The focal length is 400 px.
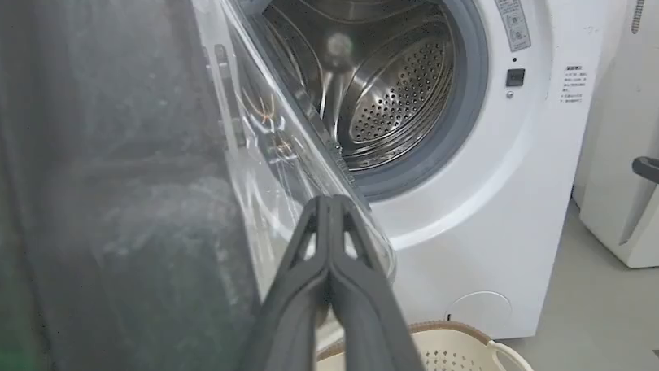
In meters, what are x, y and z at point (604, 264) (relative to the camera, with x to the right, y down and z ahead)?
(0.627, 0.180, 0.878)

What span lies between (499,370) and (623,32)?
724 millimetres

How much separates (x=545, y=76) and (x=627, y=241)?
58.1 centimetres

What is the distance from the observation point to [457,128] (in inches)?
20.71

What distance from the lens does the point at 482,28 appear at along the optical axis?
0.468 m

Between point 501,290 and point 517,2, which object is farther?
point 501,290

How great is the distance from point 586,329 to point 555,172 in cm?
38.2

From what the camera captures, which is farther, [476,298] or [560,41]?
[476,298]

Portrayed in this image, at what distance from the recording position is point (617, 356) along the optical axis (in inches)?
26.12

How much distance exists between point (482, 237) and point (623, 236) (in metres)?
0.502

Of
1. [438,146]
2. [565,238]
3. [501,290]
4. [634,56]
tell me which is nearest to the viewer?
[438,146]

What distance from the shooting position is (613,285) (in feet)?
2.679

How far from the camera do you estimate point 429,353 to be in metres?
0.572

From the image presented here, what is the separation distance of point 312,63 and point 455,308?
55.9 cm

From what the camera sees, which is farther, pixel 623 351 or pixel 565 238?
pixel 565 238

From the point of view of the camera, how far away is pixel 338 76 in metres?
0.857

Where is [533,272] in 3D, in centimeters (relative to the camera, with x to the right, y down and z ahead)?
(32.1, 13.9, 61.6)

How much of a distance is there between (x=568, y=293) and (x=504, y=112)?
51.2 centimetres

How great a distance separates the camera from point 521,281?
24.52 inches

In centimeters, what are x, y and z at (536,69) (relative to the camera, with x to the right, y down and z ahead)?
(26.0, -14.6, 48.8)

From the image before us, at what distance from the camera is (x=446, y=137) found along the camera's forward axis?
53.2 centimetres

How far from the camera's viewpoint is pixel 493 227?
57.5 centimetres

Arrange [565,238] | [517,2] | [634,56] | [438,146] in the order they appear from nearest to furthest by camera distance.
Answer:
[517,2]
[438,146]
[634,56]
[565,238]
